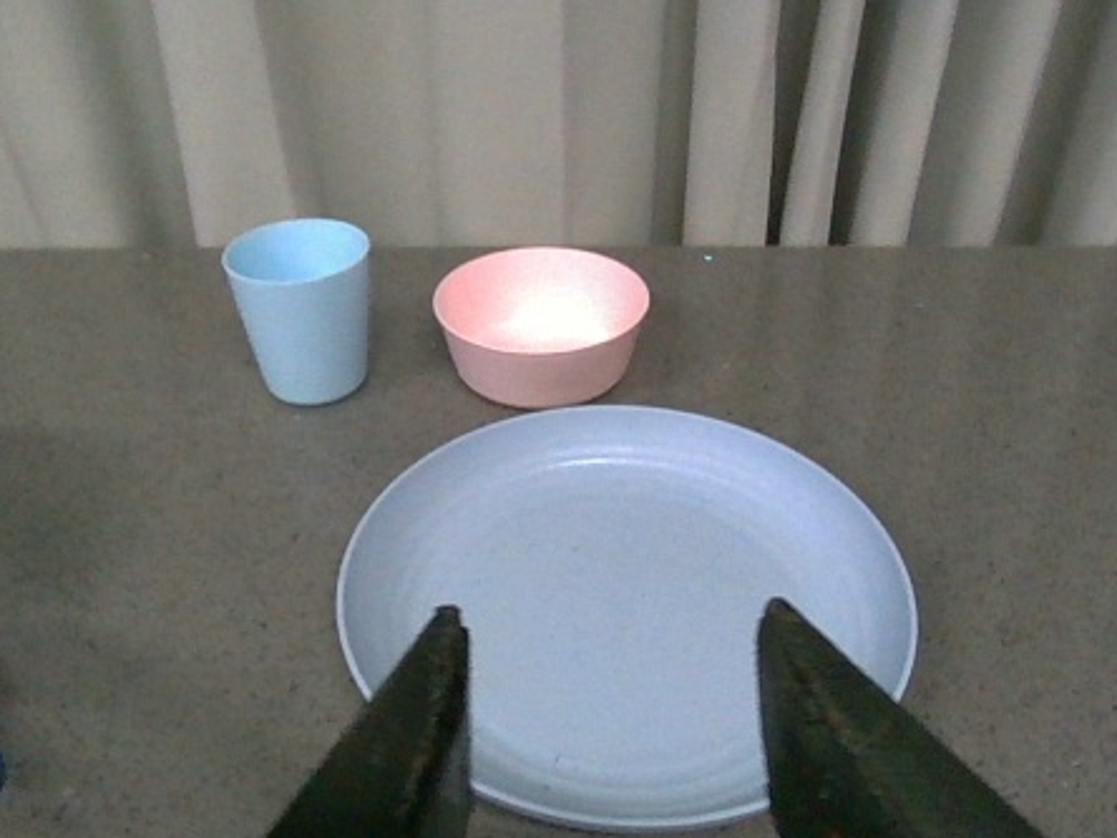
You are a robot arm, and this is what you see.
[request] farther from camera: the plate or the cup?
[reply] cup
